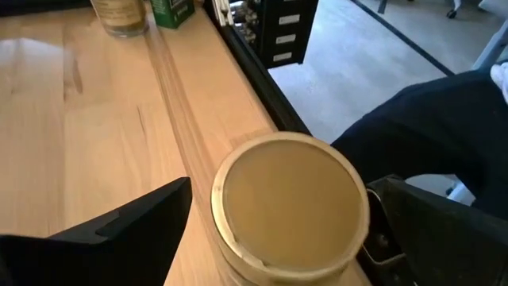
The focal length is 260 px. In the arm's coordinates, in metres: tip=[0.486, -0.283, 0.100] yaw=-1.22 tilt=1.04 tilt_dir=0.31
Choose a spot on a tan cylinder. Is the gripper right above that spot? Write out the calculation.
Tan cylinder: at (287, 204)
Spot straight below the gripper: (280, 190)
Error right in the picture ~ 0.001 m
Error up in the picture ~ -0.012 m
Picture right, in the arm's axes = (cos(yaw), sin(yaw)) = (cos(-1.22), sin(-1.22)) = (0.344, -0.939)
Picture up, in the arm's axes = (-sin(yaw), cos(yaw)) = (0.939, 0.344)
Move = error right * picture right + error up * picture up = 0.001 * (0.344, -0.939) + (-0.012) * (0.939, 0.344) = (-0.011, -0.005) m
Target = tip + move = (0.486, -0.283) + (-0.011, -0.005) = (0.475, -0.288) m
Distance to move = sqrt((-0.011)**2 + (-0.005)**2) = 0.012 m
Lined up (within 0.02 m)? 0.012 < 0.02, so yes
